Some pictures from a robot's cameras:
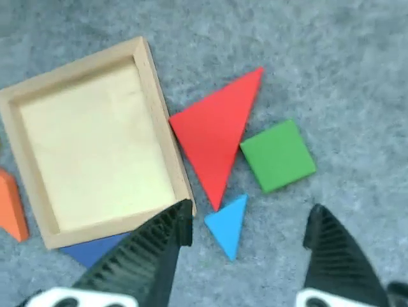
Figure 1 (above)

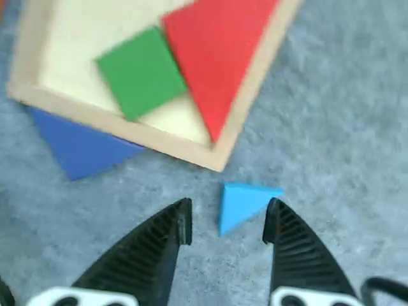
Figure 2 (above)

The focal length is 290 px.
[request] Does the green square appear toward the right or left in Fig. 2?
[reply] left
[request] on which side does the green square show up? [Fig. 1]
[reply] right
